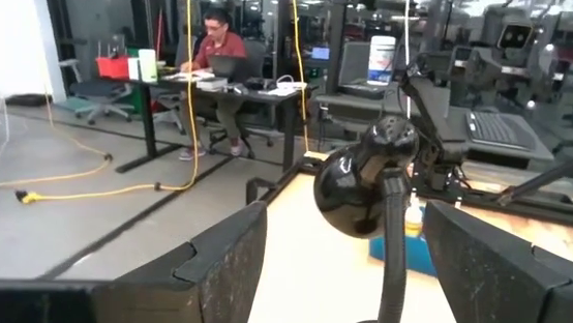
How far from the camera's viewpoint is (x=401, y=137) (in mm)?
318

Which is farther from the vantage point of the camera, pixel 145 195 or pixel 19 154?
pixel 19 154

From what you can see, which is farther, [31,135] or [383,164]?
[31,135]

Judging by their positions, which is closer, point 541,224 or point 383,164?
point 383,164

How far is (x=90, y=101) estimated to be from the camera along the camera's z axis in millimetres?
4350

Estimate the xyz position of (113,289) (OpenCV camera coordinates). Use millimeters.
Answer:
(-18, 14, 37)

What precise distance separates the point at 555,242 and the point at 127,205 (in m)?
2.366

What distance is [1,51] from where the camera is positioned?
4000 mm

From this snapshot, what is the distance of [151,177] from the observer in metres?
2.780

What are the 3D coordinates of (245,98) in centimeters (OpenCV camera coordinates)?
(-25.6, -39.7, 214.4)

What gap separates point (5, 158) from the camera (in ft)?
9.656

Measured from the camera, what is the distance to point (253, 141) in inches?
137.36

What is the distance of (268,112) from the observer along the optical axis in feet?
11.603

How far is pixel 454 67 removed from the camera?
1.887 ft

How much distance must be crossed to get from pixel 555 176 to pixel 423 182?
0.927ft

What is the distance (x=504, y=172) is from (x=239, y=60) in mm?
2006

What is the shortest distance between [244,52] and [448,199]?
2.592 m

